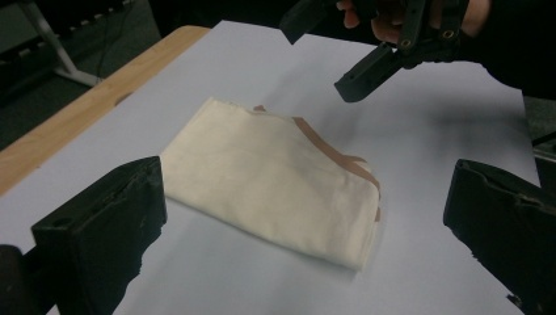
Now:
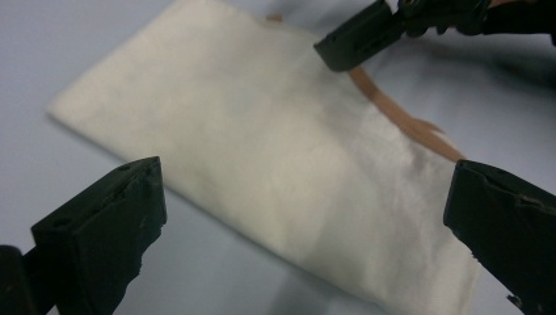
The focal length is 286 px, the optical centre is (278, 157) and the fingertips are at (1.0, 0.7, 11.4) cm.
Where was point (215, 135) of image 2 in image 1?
[231, 182]
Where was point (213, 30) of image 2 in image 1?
[223, 122]
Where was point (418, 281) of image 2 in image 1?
[341, 241]
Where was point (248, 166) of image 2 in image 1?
[250, 196]
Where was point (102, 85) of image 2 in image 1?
[166, 164]
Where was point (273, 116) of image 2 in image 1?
[263, 167]
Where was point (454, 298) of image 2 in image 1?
[358, 246]
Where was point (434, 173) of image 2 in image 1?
[354, 186]
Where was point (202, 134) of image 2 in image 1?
[223, 182]
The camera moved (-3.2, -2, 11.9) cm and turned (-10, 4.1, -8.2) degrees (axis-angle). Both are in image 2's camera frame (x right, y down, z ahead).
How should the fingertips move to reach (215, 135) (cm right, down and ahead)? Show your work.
In image 1: (231, 182)
Lens distortion: small, but the point shifts too little to triangulate reliably
Depth ≈ 15.7 cm
Right of the camera = (x - centre x) · depth / focal length = (215 - 278) · 15.7 / 286 = -3.5 cm
Down from the camera = (y - centre y) · depth / focal length = (135 - 157) · 15.7 / 286 = -1.2 cm
From the fingertips = (right, down, depth) - fingertips = (-3.5, -1.2, 15.7) - (1.0, 0.7, 11.4) = (-4.5, -1.9, 4.3) cm
Between the fingers? no
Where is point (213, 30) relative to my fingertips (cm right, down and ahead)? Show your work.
In image 1: (223, 122)
Lens distortion: small
Corrected for the turn = (223, 122) rotated by (10, -4.1, 8.2) degrees = (208, 59)
Parallax in y = 59 - 30 = 29 px
Pixels from centre = 59 - 157 = -98 px
Depth = (focal length · move down - pixels from centre · move ahead) / parallax = (286 · (-2) - (-98) · 11.9) / 29 = (-572 - (-1166.2)) / 29 = 594.2 / 29 = 20.5 cm
Right of the camera = (x - centre x) · depth / focal length = (213 - 278) · 20.5 / 286 = -4.7 cm
Down from the camera = (y - centre y) · depth / focal length = (30 - 157) · 20.5 / 286 = -9.1 cm
From the fingertips = (right, down, depth) - fingertips = (-4.7, -9.1, 20.5) - (1.0, 0.7, 11.4) = (-5.7, -9.8, 9.1) cm
Between the fingers? no
